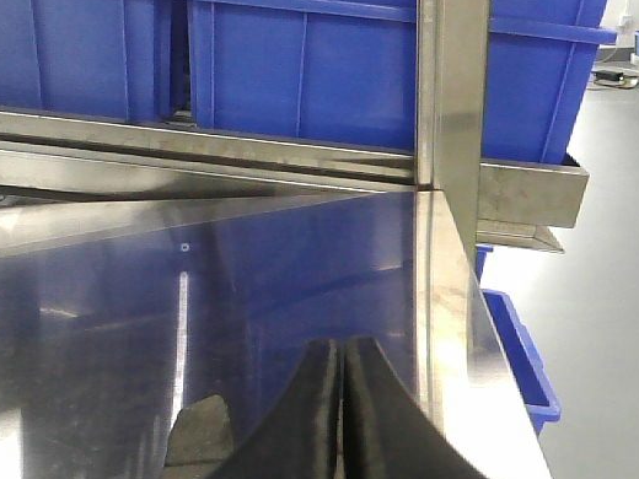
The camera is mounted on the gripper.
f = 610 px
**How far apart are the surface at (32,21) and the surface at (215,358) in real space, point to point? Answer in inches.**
19.2

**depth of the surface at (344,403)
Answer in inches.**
4.0

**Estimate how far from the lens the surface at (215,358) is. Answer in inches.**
15.0

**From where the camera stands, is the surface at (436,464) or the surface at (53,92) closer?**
surface at (436,464)

